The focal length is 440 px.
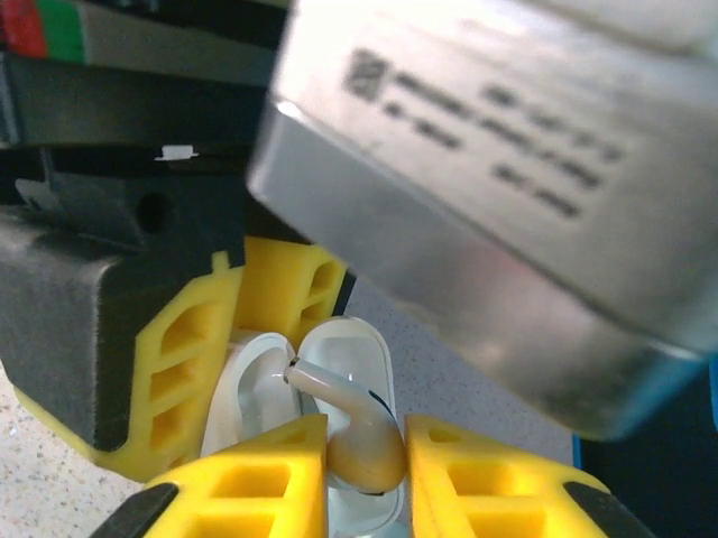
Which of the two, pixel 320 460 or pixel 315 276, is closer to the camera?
pixel 320 460

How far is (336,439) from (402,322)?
341 mm

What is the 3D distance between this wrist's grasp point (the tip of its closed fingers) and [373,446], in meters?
0.009

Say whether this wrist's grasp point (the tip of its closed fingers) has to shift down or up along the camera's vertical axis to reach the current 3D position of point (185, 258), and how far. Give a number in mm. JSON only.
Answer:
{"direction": "up", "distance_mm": 37}

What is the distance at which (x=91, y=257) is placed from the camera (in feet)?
0.202

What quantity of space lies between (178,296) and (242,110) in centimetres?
3.1

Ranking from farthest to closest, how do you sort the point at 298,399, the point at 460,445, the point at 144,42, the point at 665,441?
the point at 665,441 → the point at 298,399 → the point at 460,445 → the point at 144,42

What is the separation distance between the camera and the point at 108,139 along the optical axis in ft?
0.173

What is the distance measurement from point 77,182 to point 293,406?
0.067m

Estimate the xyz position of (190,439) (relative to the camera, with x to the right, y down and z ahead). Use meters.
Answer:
(-0.035, 0.034, 0.090)

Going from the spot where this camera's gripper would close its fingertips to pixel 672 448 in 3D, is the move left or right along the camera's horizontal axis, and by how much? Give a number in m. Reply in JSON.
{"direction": "right", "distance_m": 0.362}

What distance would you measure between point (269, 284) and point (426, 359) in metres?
0.357

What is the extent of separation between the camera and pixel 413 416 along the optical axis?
8.6 centimetres

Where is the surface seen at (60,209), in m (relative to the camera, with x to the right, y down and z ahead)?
(-0.048, -0.010, 0.070)

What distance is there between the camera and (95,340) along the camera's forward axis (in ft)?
0.205

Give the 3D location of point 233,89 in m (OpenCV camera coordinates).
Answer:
(-0.019, -0.028, 0.065)

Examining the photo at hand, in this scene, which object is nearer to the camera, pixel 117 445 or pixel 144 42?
pixel 144 42

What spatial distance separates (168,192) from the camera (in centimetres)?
6.4

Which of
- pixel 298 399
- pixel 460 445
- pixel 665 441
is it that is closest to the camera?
pixel 460 445

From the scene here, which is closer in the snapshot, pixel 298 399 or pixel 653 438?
pixel 298 399

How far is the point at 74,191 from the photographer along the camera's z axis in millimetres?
65

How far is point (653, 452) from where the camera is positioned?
52.3 cm

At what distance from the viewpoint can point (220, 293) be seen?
0.261 ft

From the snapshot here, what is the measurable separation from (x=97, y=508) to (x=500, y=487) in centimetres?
30.5

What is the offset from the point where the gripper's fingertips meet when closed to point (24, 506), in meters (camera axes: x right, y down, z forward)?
(-0.201, 0.104, 0.166)

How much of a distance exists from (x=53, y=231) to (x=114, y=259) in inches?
0.78

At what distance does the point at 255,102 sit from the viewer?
6.9 centimetres
